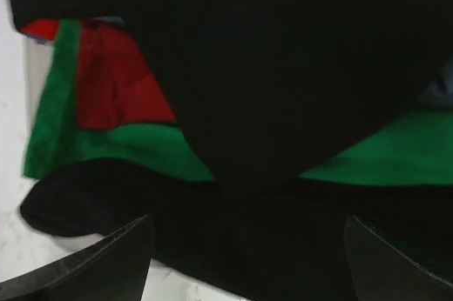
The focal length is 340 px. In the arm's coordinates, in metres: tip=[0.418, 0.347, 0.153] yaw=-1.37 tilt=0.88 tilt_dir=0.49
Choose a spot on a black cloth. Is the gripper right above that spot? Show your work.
Black cloth: pixel (283, 65)
Where the gripper would land: (282, 209)
Offset right in the picture ≈ 0.002 m
Offset up in the picture ≈ 0.086 m
Picture right, in the arm's axes = (cos(yaw), sin(yaw)) = (cos(-1.37), sin(-1.37)) = (0.199, -0.980)
Picture up, in the arm's axes = (-sin(yaw), cos(yaw)) = (0.980, 0.199)
Move = offset right × picture right + offset up × picture up = 0.002 × (0.199, -0.980) + 0.086 × (0.980, 0.199) = (0.085, 0.015) m
Target = tip + move = (0.418, 0.347) + (0.085, 0.015) = (0.503, 0.362) m
Length of the move = √(0.085² + 0.015²) = 0.086 m
Lined up (within 0.02 m)? 0.086 ≥ 0.02, so no
